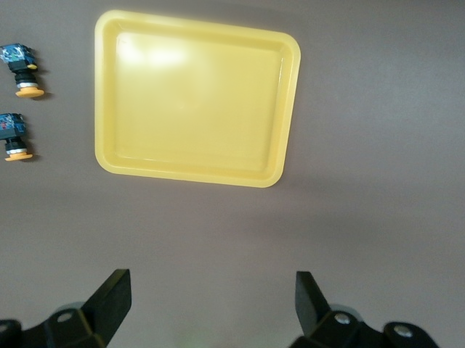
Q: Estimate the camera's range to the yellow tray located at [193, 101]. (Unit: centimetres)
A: 50 centimetres.
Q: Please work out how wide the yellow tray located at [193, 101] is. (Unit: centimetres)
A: 34 centimetres.
